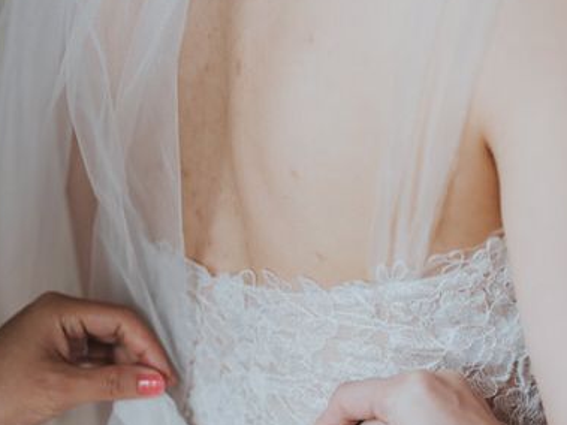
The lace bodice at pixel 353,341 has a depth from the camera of 1.016 m.
